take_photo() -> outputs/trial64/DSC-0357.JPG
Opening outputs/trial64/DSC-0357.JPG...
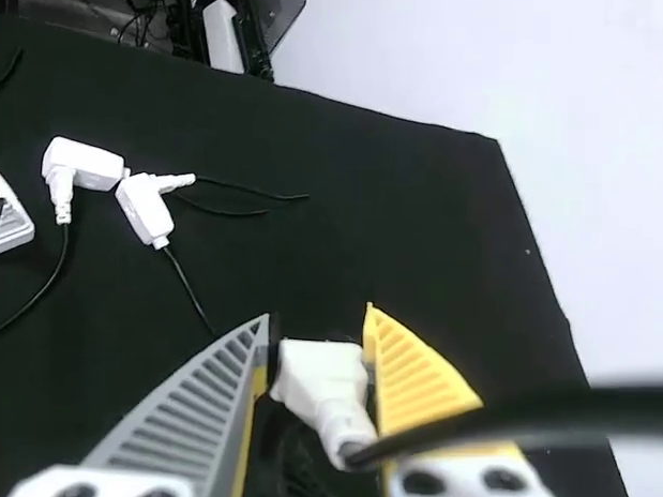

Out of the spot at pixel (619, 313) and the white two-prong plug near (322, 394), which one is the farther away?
spot at pixel (619, 313)
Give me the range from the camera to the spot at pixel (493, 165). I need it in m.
0.622
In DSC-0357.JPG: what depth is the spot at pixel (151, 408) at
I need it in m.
0.088
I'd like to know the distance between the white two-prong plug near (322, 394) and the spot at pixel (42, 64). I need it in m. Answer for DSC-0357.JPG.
0.377
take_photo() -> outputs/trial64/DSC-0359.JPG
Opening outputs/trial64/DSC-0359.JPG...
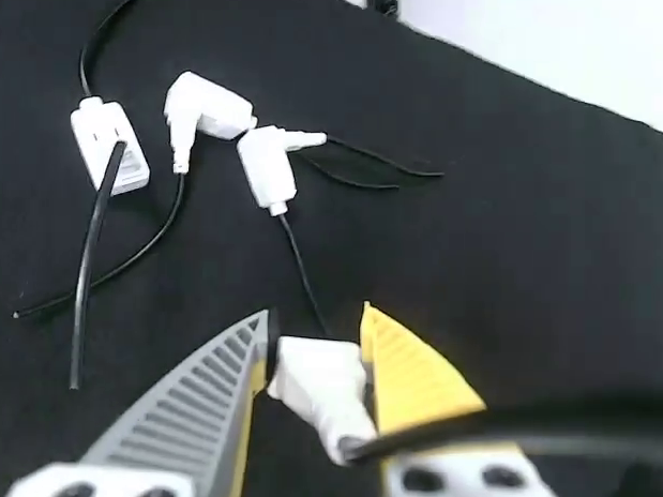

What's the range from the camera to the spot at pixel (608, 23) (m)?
0.750
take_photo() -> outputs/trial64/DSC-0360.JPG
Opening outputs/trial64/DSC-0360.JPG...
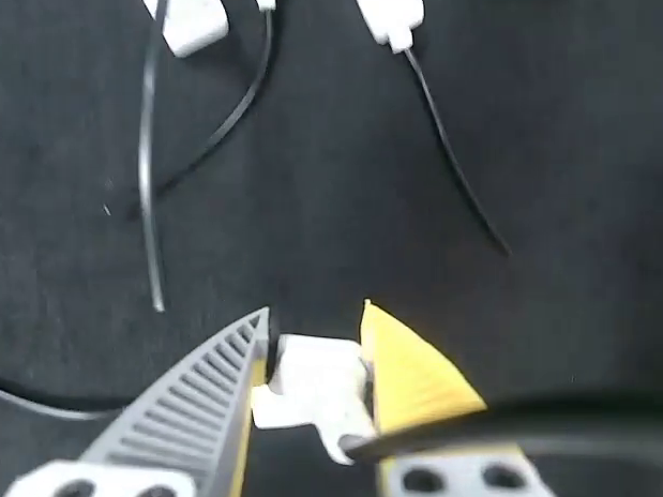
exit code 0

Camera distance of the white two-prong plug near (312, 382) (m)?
0.113
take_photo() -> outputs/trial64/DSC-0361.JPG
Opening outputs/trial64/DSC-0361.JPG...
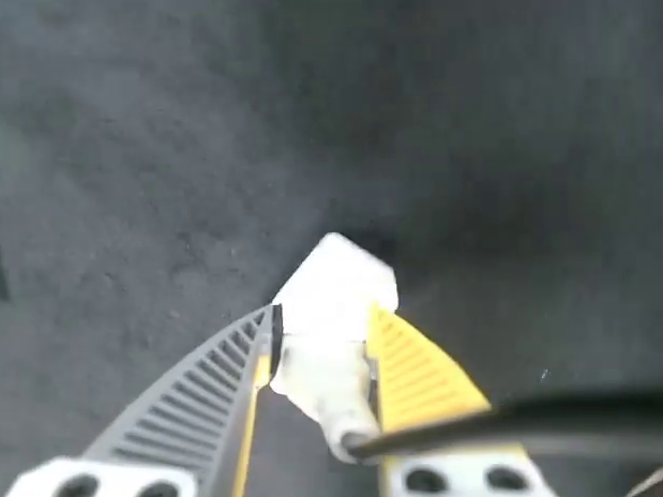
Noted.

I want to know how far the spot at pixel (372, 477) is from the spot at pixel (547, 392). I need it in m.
0.084
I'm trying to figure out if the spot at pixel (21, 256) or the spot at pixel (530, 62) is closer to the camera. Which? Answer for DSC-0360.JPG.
spot at pixel (21, 256)
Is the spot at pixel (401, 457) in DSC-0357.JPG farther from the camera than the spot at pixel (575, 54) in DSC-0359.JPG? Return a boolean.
false
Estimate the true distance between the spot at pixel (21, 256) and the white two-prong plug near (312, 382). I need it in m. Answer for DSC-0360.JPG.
0.180
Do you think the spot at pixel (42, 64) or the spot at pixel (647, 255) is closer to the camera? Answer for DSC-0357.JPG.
spot at pixel (42, 64)
